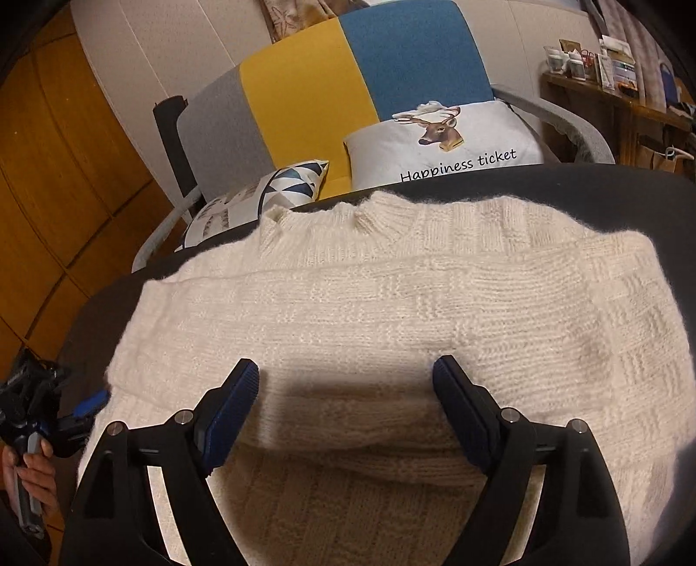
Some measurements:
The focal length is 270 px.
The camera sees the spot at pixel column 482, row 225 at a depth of 16.4 centimetres.
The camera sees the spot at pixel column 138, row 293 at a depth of 40.7 centimetres.
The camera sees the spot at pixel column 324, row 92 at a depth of 65.8 centimetres.
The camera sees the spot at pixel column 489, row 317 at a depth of 11.6 centimetres.
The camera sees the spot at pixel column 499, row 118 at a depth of 47.9 centimetres.
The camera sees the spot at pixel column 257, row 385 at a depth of 11.2 centimetres.
